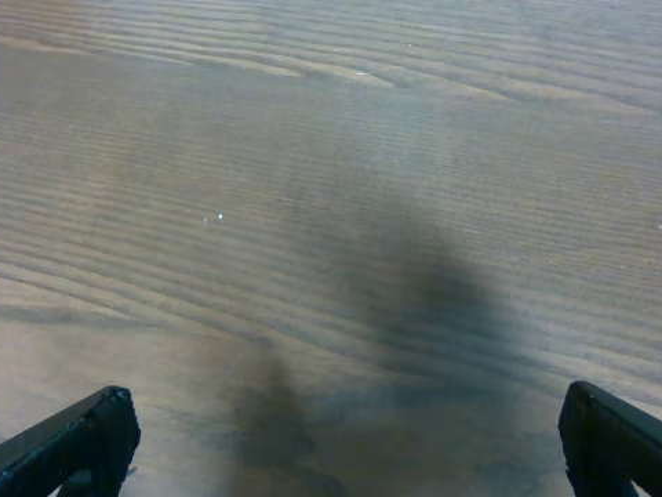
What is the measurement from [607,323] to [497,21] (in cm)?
22.8

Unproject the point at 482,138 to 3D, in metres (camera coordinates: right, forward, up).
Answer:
(0.087, 0.257, 0.063)

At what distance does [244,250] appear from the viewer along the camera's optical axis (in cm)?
22.5

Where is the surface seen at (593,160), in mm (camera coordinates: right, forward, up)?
(145, 244, 49)

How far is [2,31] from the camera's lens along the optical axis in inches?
13.22

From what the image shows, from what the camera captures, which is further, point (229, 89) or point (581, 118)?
point (229, 89)

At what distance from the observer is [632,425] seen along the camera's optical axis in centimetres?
7.1

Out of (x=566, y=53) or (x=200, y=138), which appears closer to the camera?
(x=200, y=138)

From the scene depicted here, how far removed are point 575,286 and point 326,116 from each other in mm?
166

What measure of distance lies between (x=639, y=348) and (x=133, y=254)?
239 millimetres

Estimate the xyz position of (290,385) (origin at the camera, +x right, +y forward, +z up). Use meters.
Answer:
(-0.017, 0.189, -0.058)

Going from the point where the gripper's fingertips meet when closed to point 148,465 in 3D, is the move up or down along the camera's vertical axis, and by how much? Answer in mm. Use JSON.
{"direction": "down", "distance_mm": 51}

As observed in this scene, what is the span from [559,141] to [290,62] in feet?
0.579

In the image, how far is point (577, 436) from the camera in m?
0.076

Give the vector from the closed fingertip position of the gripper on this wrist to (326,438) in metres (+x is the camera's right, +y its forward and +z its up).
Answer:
(-0.002, 0.082, -0.041)

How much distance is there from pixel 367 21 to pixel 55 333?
0.914 feet

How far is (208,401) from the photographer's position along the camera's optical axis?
0.187 metres

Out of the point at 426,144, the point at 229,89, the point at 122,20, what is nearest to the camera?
the point at 426,144

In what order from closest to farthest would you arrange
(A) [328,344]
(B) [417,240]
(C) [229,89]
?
(A) [328,344], (B) [417,240], (C) [229,89]

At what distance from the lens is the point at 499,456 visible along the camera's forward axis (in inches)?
6.73

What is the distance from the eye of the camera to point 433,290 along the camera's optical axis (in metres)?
0.209

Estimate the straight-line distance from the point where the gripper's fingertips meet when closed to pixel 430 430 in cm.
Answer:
9.8

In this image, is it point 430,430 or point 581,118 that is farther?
point 581,118

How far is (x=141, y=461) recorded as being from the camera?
17.6 centimetres

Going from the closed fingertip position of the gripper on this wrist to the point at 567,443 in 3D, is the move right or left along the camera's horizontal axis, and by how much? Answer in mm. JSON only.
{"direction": "right", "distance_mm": 42}

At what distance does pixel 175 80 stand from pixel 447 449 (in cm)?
27.0

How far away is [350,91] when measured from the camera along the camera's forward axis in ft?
0.926
